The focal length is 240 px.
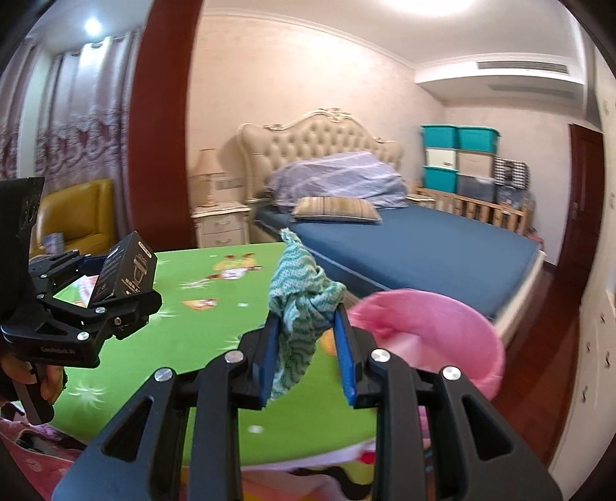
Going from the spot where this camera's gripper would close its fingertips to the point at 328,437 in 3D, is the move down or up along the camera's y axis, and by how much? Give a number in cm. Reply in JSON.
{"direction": "down", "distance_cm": 14.2}

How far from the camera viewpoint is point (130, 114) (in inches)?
25.42

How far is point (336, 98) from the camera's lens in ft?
7.545

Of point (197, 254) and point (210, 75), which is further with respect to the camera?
point (210, 75)

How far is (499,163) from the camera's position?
2036 millimetres

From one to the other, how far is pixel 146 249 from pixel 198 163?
1.951m

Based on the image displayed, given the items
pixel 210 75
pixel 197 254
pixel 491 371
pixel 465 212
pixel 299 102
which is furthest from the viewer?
pixel 465 212

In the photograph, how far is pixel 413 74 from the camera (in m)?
2.685

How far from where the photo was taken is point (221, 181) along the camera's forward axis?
203.8cm

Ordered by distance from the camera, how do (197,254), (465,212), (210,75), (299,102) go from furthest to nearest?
(465,212)
(299,102)
(210,75)
(197,254)

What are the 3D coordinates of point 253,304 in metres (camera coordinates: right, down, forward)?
(-0.093, 0.087, 0.398)

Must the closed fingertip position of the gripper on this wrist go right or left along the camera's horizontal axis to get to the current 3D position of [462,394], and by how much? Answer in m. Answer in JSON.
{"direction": "right", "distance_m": 0.046}

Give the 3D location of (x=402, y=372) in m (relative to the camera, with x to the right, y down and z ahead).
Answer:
(0.031, 0.038, 0.066)

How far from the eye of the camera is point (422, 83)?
2688 millimetres

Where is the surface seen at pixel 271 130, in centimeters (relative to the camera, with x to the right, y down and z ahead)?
(-34.2, -117.0, 203.1)

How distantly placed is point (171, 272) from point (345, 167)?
176.6 cm

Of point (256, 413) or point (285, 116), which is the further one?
point (285, 116)

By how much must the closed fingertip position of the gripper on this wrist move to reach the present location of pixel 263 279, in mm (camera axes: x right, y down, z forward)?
(-92, 17, 357)

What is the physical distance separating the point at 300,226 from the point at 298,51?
6.976 feet

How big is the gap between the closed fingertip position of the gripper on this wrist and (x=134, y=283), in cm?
14.1

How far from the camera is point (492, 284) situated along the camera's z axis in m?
0.697

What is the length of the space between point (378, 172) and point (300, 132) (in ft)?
2.822

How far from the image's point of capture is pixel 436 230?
135.9cm

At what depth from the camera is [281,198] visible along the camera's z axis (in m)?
1.831

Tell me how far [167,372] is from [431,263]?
3.251ft

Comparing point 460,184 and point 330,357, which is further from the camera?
point 460,184

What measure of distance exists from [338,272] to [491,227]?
150.5cm
